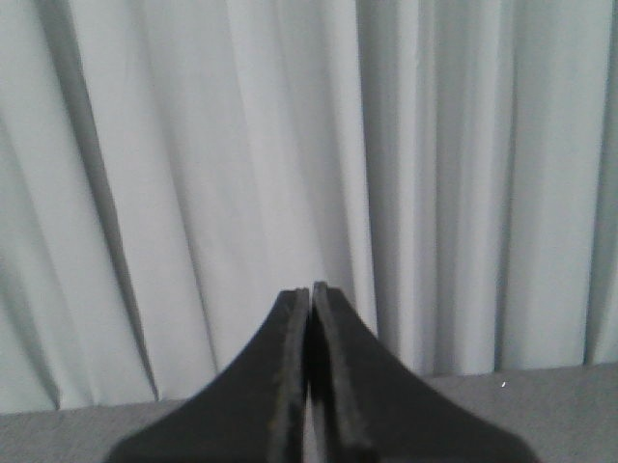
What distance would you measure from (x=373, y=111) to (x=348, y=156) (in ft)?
0.232

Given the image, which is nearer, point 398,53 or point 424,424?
point 424,424

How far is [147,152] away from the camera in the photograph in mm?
572

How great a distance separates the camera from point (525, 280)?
70.1 centimetres

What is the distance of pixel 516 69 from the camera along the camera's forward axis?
61.5 centimetres

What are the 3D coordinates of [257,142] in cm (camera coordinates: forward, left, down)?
(57.8, 6.4, -8.3)

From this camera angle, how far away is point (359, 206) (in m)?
0.621

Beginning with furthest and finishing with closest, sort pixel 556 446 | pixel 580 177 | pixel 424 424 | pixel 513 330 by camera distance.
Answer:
pixel 513 330
pixel 580 177
pixel 556 446
pixel 424 424

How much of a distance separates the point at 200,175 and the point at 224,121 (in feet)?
0.251

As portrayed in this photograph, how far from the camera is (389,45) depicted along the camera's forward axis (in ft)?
1.947

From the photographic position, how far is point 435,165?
2.117 feet

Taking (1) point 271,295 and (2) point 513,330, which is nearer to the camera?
(1) point 271,295

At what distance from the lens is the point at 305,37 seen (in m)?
0.581

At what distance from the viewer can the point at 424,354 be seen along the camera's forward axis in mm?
731

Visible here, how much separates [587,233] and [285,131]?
1.453 feet

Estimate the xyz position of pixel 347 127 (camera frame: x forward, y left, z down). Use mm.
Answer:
(594, -47, -103)

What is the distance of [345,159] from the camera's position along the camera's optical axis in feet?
1.995

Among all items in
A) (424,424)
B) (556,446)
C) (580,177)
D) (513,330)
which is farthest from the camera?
(513,330)

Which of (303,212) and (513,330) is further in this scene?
(513,330)

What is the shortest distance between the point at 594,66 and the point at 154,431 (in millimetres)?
688

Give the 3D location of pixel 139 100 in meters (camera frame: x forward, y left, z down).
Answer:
(0.555, 0.198, -0.127)

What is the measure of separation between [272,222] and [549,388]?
1.482 feet

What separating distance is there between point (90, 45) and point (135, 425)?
0.481 metres
